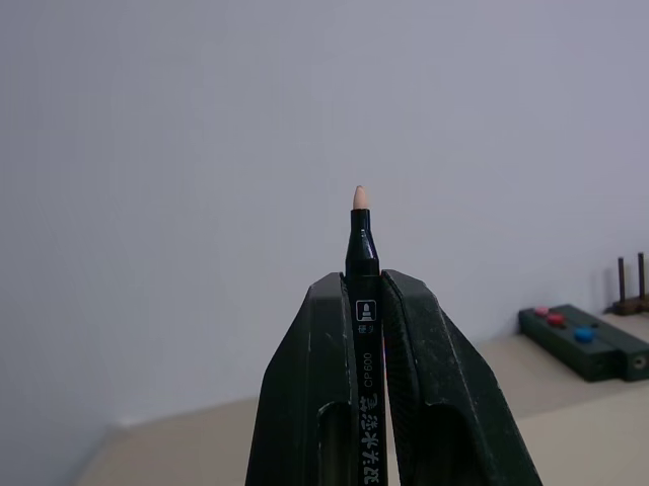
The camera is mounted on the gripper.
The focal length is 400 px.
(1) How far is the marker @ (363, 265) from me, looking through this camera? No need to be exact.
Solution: In camera coordinates, the marker @ (363, 265) has a depth of 98 millimeters.
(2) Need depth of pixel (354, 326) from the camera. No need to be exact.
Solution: The camera sees pixel (354, 326) at a depth of 93 millimeters.
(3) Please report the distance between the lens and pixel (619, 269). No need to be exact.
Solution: Along the camera's viewing axis, pixel (619, 269) is 688 millimeters out.
